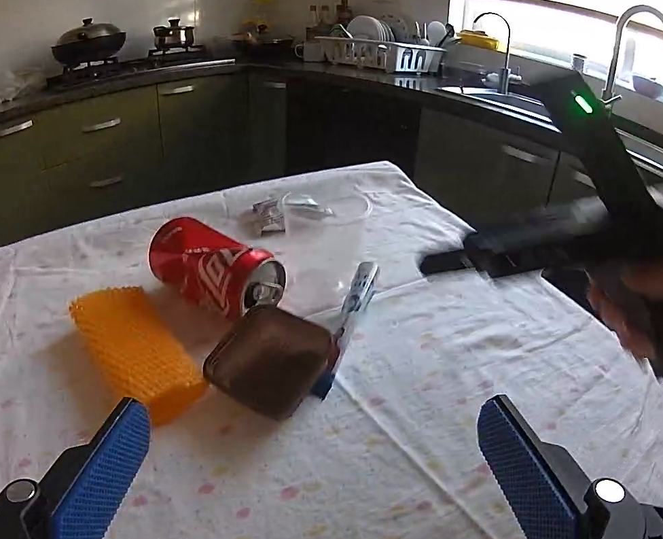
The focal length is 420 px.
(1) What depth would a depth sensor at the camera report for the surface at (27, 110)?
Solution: The surface at (27, 110) is at a depth of 1067 mm.
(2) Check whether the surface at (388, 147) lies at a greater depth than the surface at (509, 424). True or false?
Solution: True.
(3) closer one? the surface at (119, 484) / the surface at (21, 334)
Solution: Depth-wise, of the surface at (119, 484) and the surface at (21, 334), the nearer is the surface at (119, 484).
